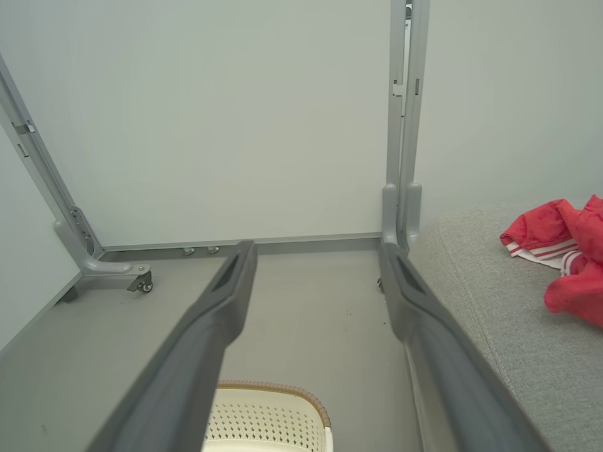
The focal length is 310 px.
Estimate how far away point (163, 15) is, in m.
0.665
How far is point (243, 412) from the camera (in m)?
0.503
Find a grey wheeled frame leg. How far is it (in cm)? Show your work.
Position in the image: (95, 269)
Edges: (63, 243), (151, 288)
Size in the image = √((151 − 63)² + (288 − 243)²) = 99 px
Physical size ≈ 27.1 cm
Distance from the camera = focal length × physical size / size in the image = 310 × 27.1 / 99 = 84.9 cm
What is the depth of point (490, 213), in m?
0.464
